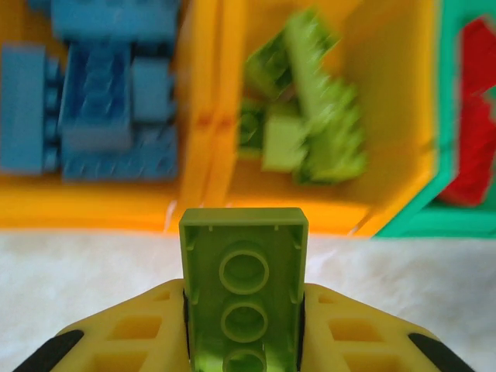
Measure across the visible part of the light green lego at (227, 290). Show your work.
Physical size ≈ 3.1 cm
Opposite edges: (184, 290), (303, 290)
Size in pixels = 303 − 184 = 119 px
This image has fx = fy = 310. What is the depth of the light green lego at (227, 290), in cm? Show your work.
Distance = focal length × physical size / size in pixels = 310 × 3.1 / 119 = 8.1 cm
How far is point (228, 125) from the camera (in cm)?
13.5
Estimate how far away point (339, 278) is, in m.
0.237
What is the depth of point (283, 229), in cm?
7.9
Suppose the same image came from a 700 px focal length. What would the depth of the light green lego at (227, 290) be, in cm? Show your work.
Distance = focal length × physical size / size in pixels = 700 × 3.1 / 119 = 18.2 cm
